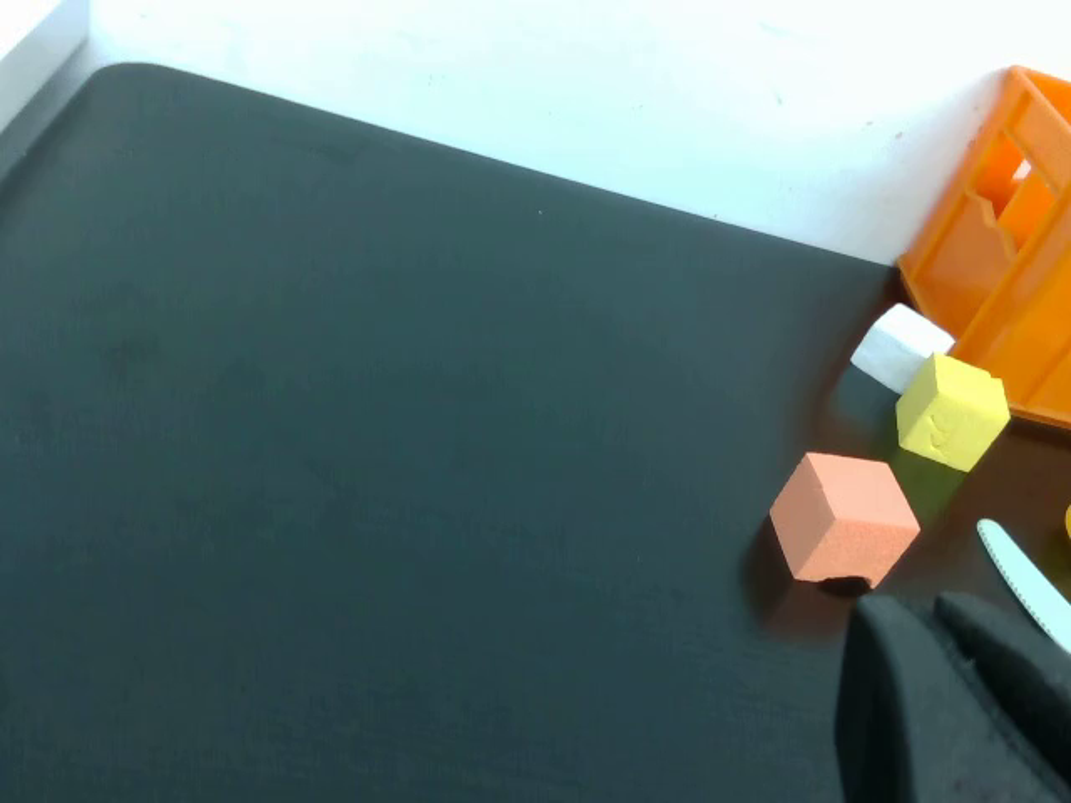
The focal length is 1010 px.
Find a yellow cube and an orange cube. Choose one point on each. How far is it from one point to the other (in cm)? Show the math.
Yellow cube: at (954, 414), depth ~ 48.7 cm
Orange cube: at (842, 517), depth ~ 38.6 cm
Offset across the image ~ 9.3 cm
Depth offset = 48.7 - 38.6 = 10.1 cm
Distance = sqrt(offset across the image**2 + depth offset**2) = sqrt(9.3**2 + 10.1**2) = 13.7 cm
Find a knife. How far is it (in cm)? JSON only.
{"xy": [1035, 593], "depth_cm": 44.4}
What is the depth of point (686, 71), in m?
0.577
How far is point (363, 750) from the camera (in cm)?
30.1
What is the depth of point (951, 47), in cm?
56.4
